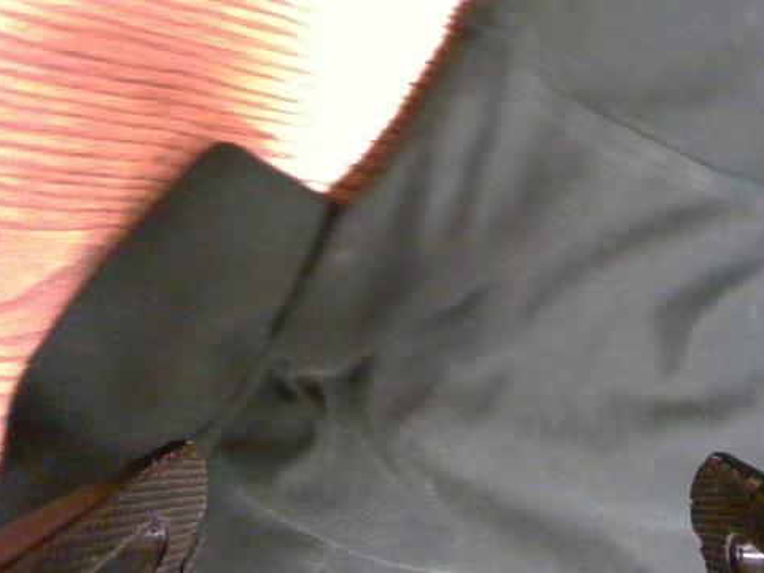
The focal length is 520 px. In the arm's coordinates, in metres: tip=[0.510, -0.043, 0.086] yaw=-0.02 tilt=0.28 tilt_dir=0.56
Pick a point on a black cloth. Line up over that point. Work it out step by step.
Black cloth: at (626, 287)
Where the gripper would land: (387, 308)
Error right in the picture ≈ 0.092 m
Error up in the picture ≈ 0.003 m
Picture right, in the arm's axes = (cos(yaw), sin(yaw)) = (cos(-0.02), sin(-0.02)) = (1.000, -0.020)
Picture up, in the arm's axes = (-sin(yaw), cos(yaw)) = (0.020, 1.000)
Move = error right * picture right + error up * picture up = 0.092 * (1.000, -0.020) + 0.003 * (0.020, 1.000) = (0.092, 0.001) m
New position = tip + move = (0.510, -0.043) + (0.092, 0.001) = (0.602, -0.042) m
Distance to move = sqrt(0.092^2 + 0.001^2) = 0.092 m
Lined up before moving (within 0.02 m)? 0.092 >= 0.02, so no
